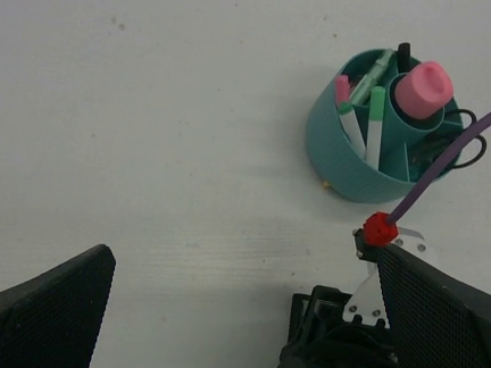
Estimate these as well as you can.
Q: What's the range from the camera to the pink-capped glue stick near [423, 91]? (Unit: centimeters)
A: 37.8cm
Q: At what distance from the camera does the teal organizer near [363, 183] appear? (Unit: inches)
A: 17.1in
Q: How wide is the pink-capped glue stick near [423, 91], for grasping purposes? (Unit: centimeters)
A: 4.6cm
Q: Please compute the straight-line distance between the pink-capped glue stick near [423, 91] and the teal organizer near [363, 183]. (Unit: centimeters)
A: 10.3cm
